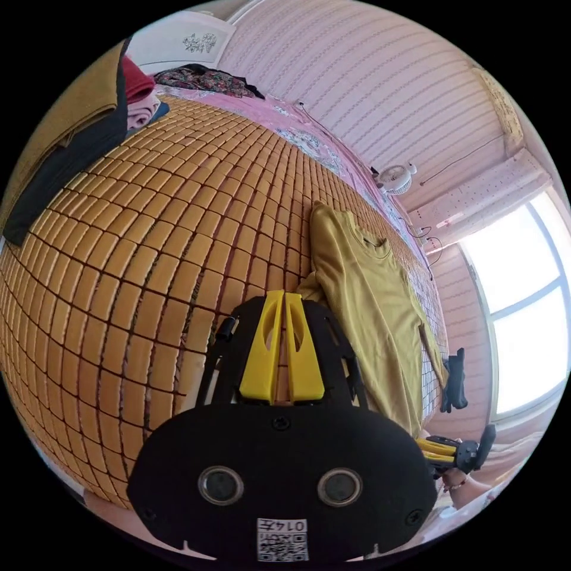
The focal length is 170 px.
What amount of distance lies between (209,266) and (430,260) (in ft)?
6.689

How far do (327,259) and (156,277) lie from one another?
7.95 inches

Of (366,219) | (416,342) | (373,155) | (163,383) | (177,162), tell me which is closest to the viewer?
(163,383)

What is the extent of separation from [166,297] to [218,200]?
0.136 metres

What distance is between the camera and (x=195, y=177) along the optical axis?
0.568 feet

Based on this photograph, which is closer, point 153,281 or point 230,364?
point 230,364

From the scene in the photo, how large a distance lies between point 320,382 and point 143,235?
0.622ft

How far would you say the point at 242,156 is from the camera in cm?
23.9

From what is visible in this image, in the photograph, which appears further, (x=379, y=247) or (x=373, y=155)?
(x=373, y=155)

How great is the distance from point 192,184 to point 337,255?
0.221 meters

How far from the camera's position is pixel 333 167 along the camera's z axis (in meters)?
0.515

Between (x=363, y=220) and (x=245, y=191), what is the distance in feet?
1.186

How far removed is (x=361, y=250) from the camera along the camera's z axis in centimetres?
34.6

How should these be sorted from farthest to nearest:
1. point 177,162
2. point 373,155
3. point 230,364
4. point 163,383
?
point 373,155, point 177,162, point 163,383, point 230,364

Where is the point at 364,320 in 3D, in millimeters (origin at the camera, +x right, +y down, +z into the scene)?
(124, 48, 255)

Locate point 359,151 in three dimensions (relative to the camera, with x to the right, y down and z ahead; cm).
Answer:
(66.6, -131.1, 116.2)

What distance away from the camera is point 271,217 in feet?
0.750

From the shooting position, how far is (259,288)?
0.177 metres

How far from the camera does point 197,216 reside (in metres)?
0.161

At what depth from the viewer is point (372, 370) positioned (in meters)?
0.230

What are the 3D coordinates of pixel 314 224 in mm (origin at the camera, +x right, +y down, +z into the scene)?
(42, -108, 260)

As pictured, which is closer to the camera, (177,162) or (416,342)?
(177,162)

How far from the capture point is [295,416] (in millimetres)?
47
